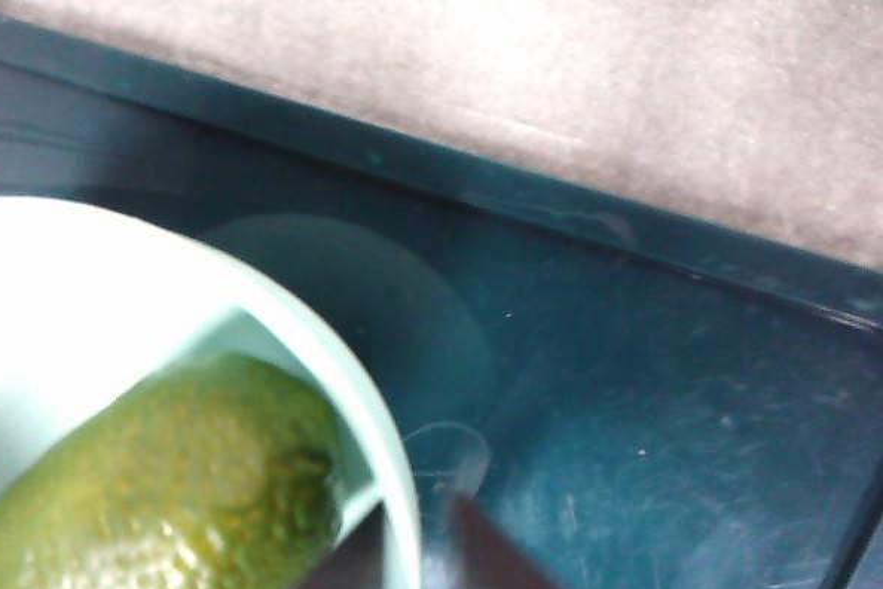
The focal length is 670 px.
How far forward is the dark tray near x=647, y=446, measured from the fingertips along where the gripper points? Report lengths in mm. Leave out the unit.
19
How far forward is the teal bowl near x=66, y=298, measured from the fingertips along where the gripper points? Report lengths in mm. Leave out the unit.
28
Tell me how to nudge the arm so it's aiming right at the teal bowl. Report lengths in mm. Leave out the unit. Positive means right and down.
(-72, -34)
Lateral offset direction of the dark tray relative to the TCP: left or right?
right
By how much, and which way, is the avocado off to the side of the gripper? Report lengths in mm. Leave out the unit. Count right as positive.
-42
Estimate the camera's range to the avocado. Report lengths in mm. Leave out the unit.
106
